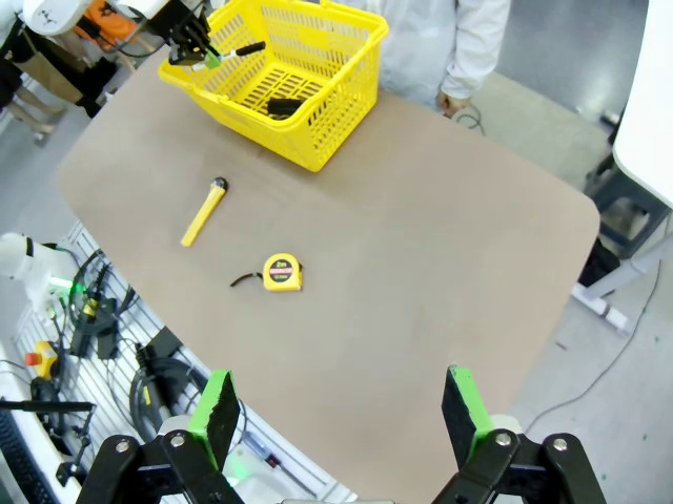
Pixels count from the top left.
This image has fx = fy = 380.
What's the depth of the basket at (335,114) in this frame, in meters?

About 0.569 meters

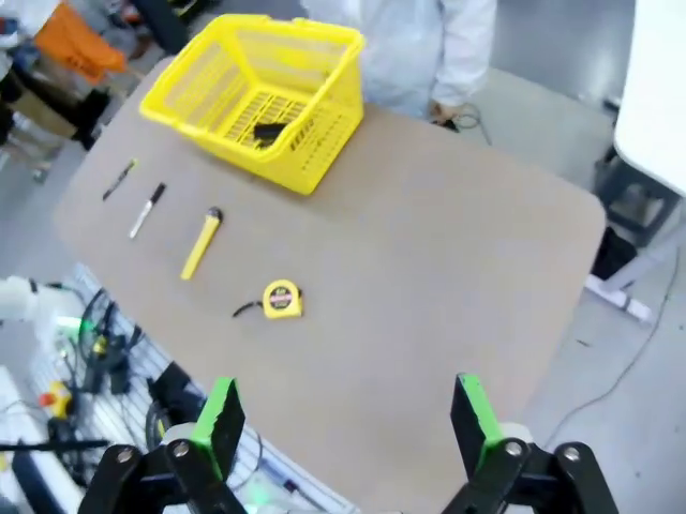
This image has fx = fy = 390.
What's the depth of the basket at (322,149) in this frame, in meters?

About 0.602 meters

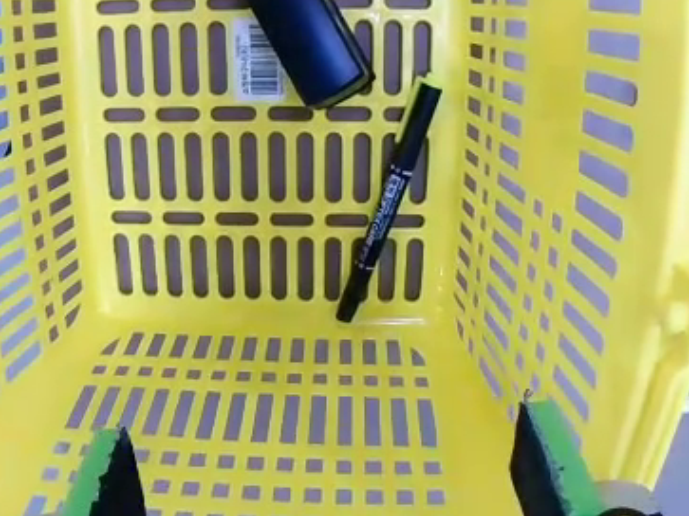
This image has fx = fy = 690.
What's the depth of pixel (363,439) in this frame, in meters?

About 0.287 meters

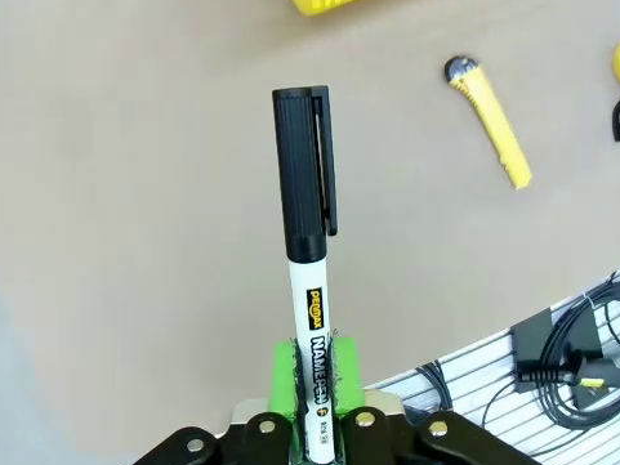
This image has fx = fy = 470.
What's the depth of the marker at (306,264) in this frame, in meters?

About 0.129 meters

